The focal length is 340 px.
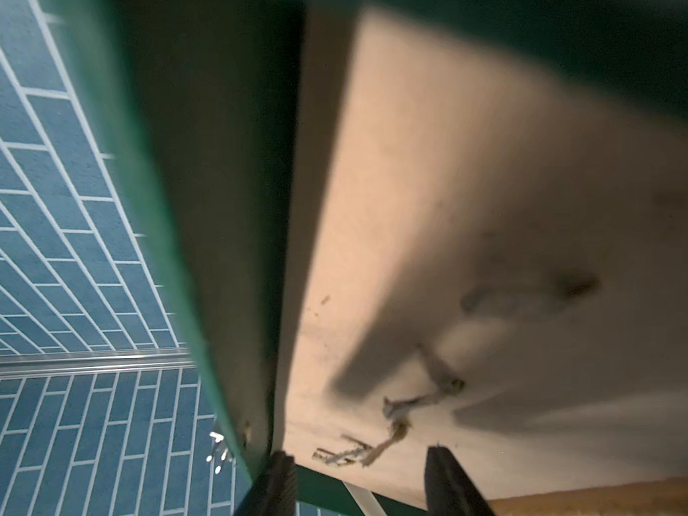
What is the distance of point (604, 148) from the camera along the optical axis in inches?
1.48

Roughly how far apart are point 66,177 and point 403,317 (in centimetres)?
47.2

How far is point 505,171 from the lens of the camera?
0.138 feet

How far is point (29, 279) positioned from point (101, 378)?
29.1 cm

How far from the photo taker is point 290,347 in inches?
3.47

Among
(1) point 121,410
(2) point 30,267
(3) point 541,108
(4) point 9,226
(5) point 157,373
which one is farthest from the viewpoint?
(5) point 157,373

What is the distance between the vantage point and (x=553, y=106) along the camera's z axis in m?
0.04

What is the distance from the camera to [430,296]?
0.196ft

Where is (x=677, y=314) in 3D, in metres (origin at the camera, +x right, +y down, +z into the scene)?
(0.050, 0.008, 0.050)

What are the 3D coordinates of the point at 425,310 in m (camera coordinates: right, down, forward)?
(0.015, 0.009, 0.063)

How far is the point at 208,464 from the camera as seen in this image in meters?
0.66

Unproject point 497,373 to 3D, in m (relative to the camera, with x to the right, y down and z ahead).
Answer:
(0.034, 0.024, 0.073)

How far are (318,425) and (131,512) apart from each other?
0.70 meters

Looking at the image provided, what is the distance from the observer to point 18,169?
0.38m

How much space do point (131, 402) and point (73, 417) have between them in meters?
0.10

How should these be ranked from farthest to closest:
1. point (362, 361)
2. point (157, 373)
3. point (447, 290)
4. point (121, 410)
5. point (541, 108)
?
1. point (157, 373)
2. point (121, 410)
3. point (362, 361)
4. point (447, 290)
5. point (541, 108)

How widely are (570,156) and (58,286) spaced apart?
0.69 m

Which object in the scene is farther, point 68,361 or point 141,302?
point 68,361

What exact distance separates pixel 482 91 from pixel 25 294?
2.382 feet

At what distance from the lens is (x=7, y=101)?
0.32m

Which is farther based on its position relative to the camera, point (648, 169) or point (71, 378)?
point (71, 378)

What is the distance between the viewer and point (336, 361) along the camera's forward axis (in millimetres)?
87

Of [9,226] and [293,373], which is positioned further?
[9,226]
